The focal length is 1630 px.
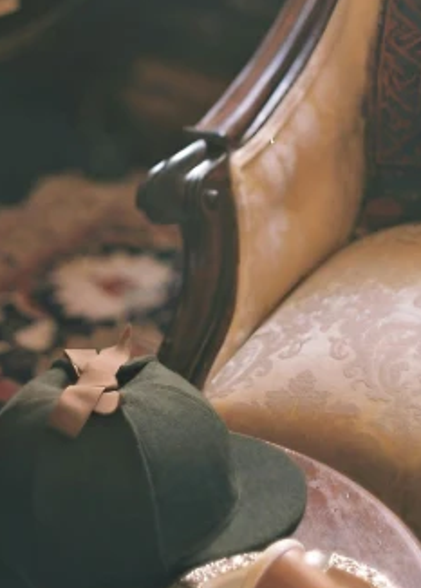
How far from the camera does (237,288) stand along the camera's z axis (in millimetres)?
1609

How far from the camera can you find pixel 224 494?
126 centimetres

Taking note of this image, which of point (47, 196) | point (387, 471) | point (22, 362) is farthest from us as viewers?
point (47, 196)

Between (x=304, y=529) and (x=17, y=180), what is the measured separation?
1583mm

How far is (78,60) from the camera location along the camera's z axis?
2681 mm

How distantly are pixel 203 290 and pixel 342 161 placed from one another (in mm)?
283

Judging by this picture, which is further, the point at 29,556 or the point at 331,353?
the point at 331,353

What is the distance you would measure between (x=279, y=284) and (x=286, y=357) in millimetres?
139

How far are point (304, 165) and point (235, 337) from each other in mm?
225

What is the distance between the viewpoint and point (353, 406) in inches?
59.4

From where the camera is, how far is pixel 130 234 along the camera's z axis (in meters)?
2.63

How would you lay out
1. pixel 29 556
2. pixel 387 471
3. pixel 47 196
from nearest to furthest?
pixel 29 556 → pixel 387 471 → pixel 47 196

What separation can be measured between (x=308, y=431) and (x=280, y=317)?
16 centimetres

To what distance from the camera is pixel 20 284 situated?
8.17ft

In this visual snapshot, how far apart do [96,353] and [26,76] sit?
1.29 meters

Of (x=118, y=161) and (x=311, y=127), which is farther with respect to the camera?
(x=118, y=161)

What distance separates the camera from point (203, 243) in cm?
159

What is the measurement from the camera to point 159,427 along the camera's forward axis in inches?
47.7

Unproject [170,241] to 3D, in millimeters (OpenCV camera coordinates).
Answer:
(-64, -84, 2617)

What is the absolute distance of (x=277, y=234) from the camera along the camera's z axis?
5.50ft

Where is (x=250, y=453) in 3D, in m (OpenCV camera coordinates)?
(0.03, 0.13, 1.36)

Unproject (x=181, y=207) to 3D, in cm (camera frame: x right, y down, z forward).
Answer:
(-3, -8, 157)

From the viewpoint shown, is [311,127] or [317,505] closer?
[317,505]
